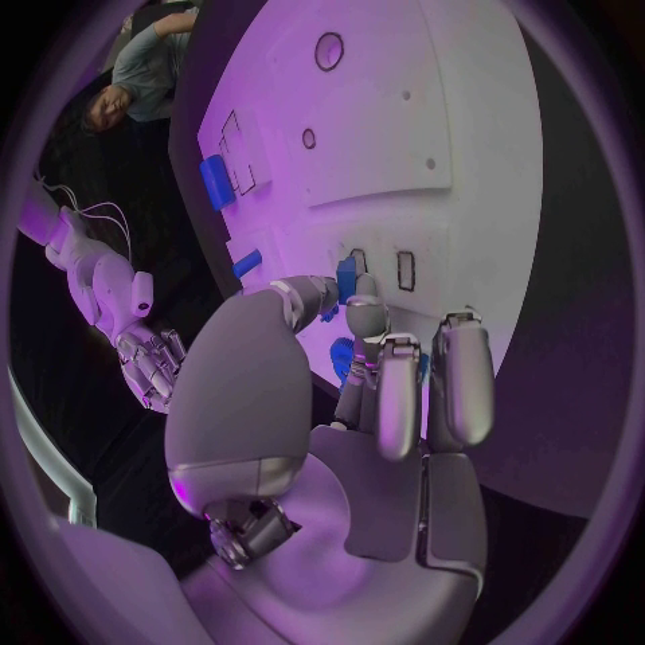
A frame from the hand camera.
[request] Which is farther away in this picture, the surface at <444, 155> or the surface at <231, 149>?
[reply] surface at <231, 149>
[request] Work out which of the surface at <406, 215> and the surface at <223, 260> is closer to the camera.
[reply] surface at <406, 215>
[request] camera to the surface at <379, 161> distance pls
I need it in inches. Just the number.
[reply] 3.3
[request] Let me know the depth of the surface at <223, 272>. I need it in inches. Just the number.
[reply] 17.2
[request] How far is the surface at <202, 208> from where the picture was taken? I need it in inches. Just the number.
[reply] 13.3
[request] What's the length of the vector from the surface at <223, 260> to the surface at <444, 155>? I need it in inches. Just the number.
[reply] 17.8
[request] The surface at <231, 149> is how far from the surface at <406, 215>? I need it in inches. Just the number.
[reply] 7.2
[request] Kindly provide the distance between the surface at <379, 161> and the surface at <223, 272>. I need it in inches. Just the number.
[reply] 18.3
